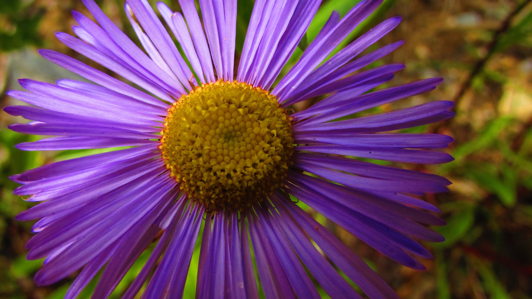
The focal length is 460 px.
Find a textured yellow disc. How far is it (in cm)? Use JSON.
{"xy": [227, 144], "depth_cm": 5.4}
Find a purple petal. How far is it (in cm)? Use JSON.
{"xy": [382, 154], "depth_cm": 4.7}
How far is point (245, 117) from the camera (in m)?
0.05
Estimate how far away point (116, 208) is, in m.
0.05
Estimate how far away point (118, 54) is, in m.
0.05
